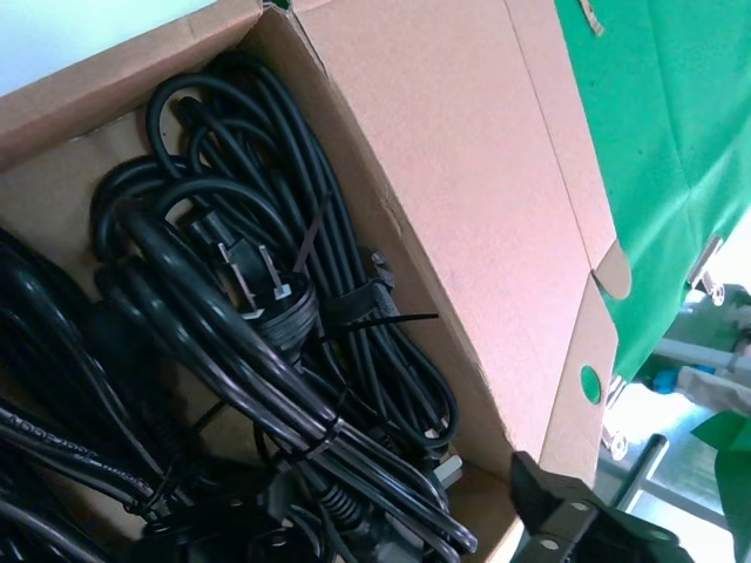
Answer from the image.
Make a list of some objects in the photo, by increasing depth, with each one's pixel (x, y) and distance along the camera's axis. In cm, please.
black power cable: [113, 431]; 14.4 cm
black power cable: [232, 246]; 16.9 cm
cardboard box: [455, 138]; 20.5 cm
metal clamp: [698, 276]; 46.2 cm

